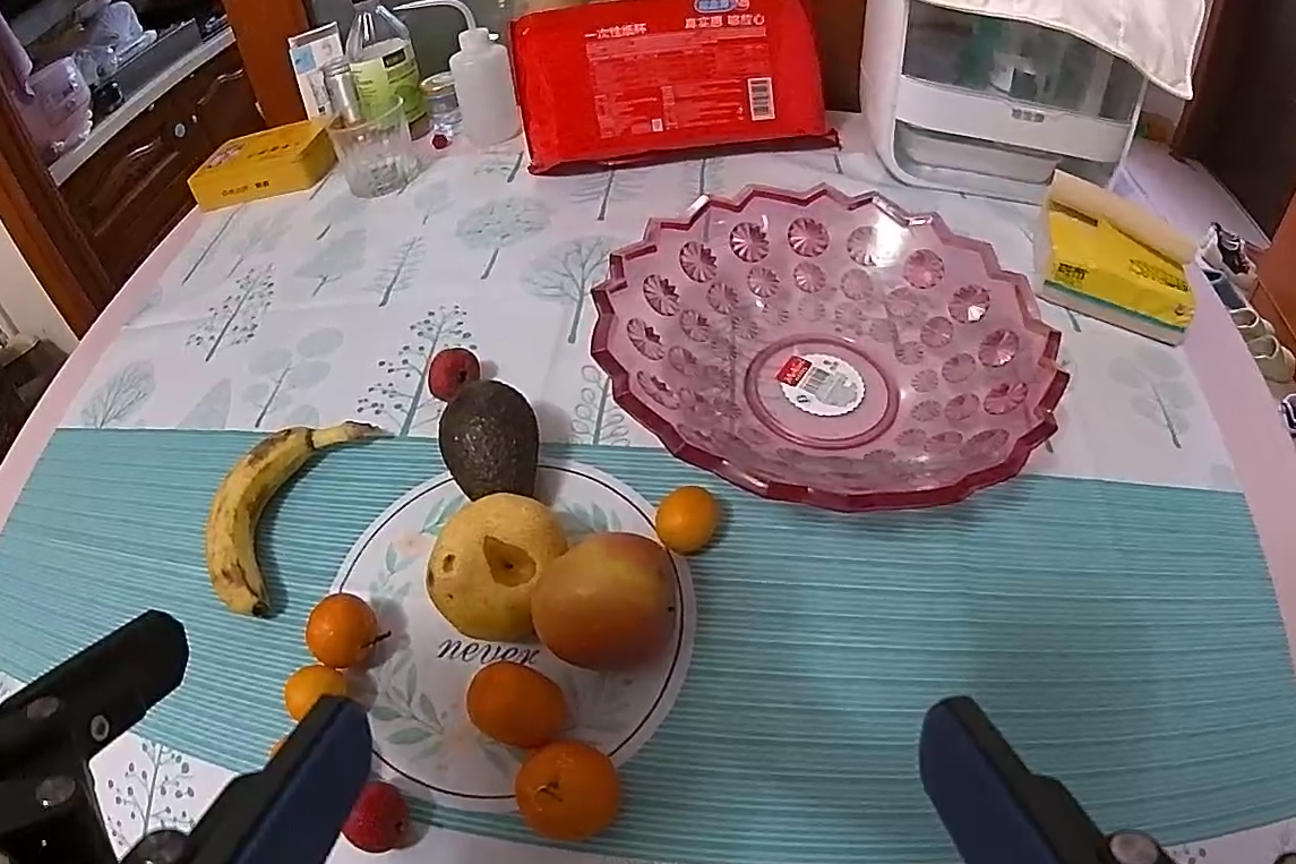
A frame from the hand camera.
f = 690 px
the apple at (x=601, y=605), width
Measure in inches. Tell me briefly.
I'd say 2.5 inches.

Please report the distance between the lens and the apple at (x=601, y=605). Measure in inches. Tell me briefly.
Roughly 11.3 inches from the viewpoint.

Please give distance of the avocado at (x=488, y=421) from the apple at (x=601, y=605). Measure in inches. Tell me briefly.
The distance is about 5.2 inches.

please estimate depth for the banana
Measure in inches. Tell me briefly.
Approximately 14.8 inches.

